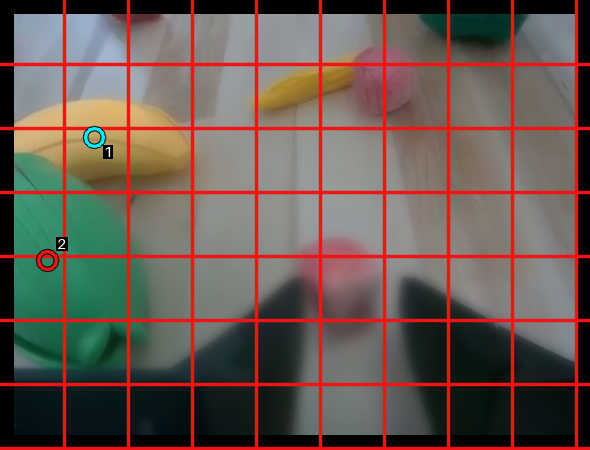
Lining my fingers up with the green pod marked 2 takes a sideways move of 91 mm left.
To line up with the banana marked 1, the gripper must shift left.
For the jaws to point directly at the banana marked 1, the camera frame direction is up.
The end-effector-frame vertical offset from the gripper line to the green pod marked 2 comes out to 7 mm up.
